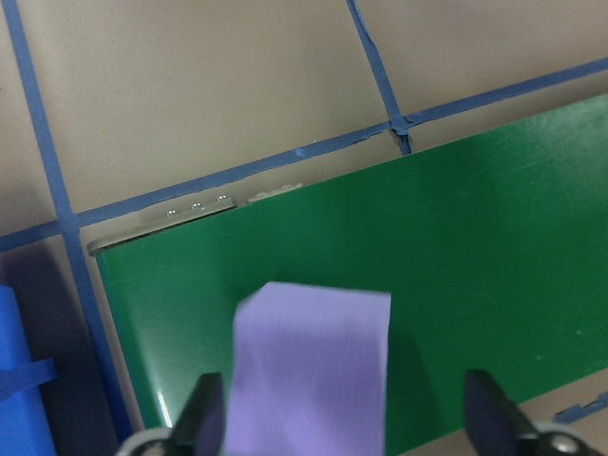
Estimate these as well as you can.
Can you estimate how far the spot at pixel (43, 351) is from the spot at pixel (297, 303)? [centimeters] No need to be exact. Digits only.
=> 18
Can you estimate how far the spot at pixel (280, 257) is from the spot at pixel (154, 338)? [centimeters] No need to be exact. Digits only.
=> 8
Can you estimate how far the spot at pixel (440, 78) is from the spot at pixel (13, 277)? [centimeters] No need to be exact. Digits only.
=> 33
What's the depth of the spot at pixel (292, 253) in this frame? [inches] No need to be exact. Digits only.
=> 9
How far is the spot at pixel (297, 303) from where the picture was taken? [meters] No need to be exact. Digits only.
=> 0.22
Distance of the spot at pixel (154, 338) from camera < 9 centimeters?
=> No.
